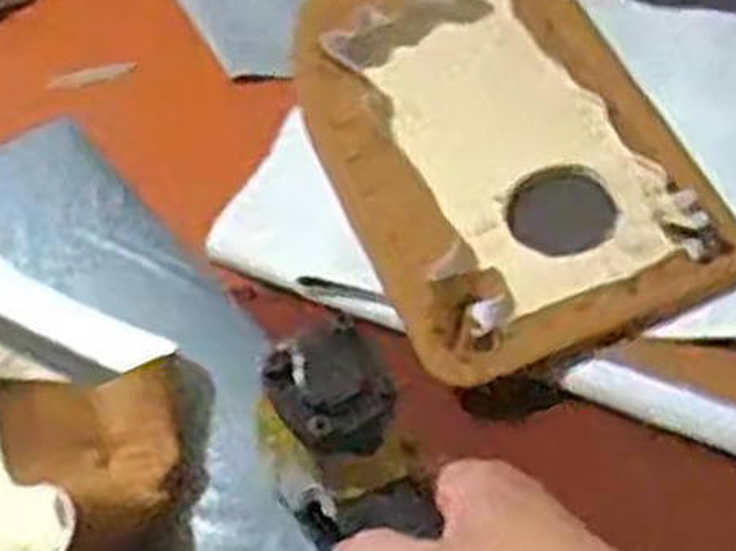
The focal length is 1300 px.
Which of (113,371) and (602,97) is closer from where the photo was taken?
(113,371)

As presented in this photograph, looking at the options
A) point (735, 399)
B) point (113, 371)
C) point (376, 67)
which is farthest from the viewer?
point (376, 67)

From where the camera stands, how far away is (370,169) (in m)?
0.983

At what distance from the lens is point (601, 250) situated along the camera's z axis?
0.926m

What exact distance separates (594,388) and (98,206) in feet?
1.188

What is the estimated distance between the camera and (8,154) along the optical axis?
0.760 metres

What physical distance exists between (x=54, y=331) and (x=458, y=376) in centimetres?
32.6

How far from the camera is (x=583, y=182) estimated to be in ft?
3.159

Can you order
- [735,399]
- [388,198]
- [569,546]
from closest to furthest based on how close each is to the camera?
[569,546], [735,399], [388,198]

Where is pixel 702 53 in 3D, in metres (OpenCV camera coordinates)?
(0.279, -0.186, 1.071)

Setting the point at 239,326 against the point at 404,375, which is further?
the point at 404,375

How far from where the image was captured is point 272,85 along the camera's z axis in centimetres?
120.0

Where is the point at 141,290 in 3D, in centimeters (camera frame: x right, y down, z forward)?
(-11.7, 0.8, 69.0)

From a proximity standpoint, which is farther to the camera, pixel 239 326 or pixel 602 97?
pixel 602 97

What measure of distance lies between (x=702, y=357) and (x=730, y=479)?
8.5 centimetres

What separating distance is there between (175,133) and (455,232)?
0.342 meters

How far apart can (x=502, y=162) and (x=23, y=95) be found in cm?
47.9

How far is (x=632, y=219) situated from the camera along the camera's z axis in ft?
3.048

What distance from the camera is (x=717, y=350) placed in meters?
0.876

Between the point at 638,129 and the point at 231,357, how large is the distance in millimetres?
445

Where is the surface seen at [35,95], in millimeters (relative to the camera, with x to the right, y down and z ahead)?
(-301, -163, 1215)

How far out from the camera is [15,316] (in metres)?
0.676

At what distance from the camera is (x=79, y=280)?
69.3 cm
